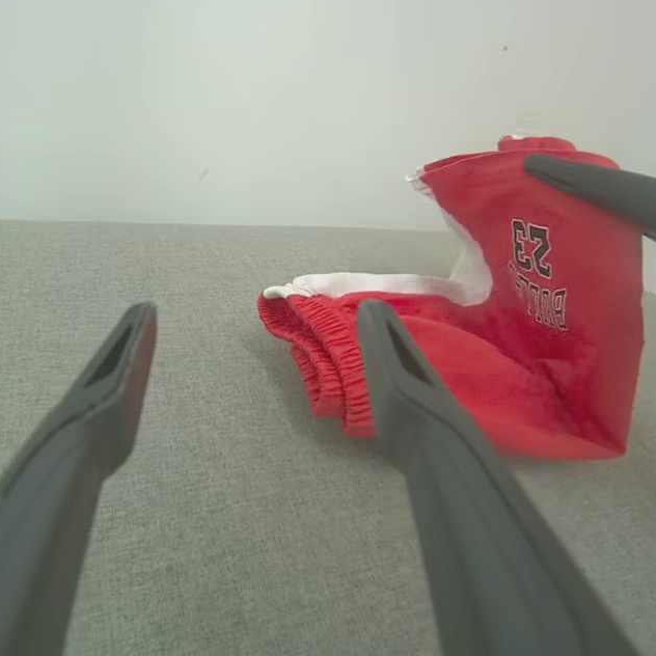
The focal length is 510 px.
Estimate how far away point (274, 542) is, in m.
0.208
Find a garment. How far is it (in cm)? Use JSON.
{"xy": [524, 327], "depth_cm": 31.1}
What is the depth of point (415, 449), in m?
0.079
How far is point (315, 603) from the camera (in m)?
0.193
